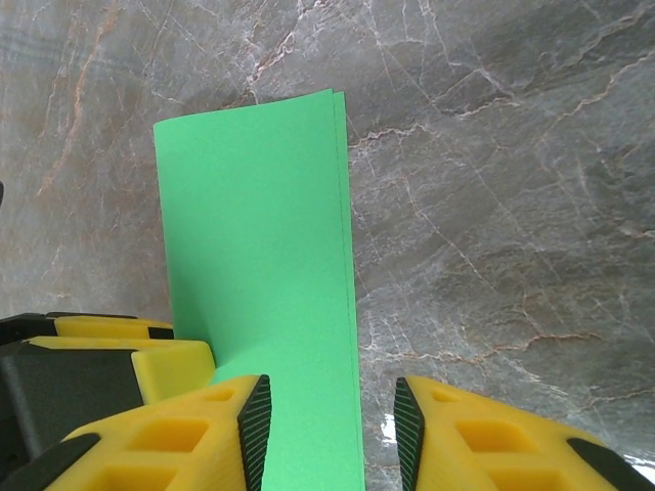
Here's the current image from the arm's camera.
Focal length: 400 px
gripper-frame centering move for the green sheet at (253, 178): left: 3.1 centimeters and up: 2.7 centimeters
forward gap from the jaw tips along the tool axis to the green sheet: 8.2 centimeters
